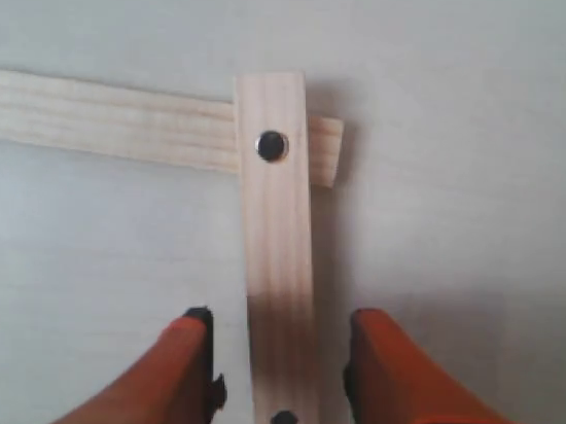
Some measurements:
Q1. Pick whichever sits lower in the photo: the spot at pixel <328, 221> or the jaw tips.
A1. the jaw tips

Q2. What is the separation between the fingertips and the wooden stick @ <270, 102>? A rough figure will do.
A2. 6 cm

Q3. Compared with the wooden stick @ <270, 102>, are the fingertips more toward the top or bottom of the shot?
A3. bottom

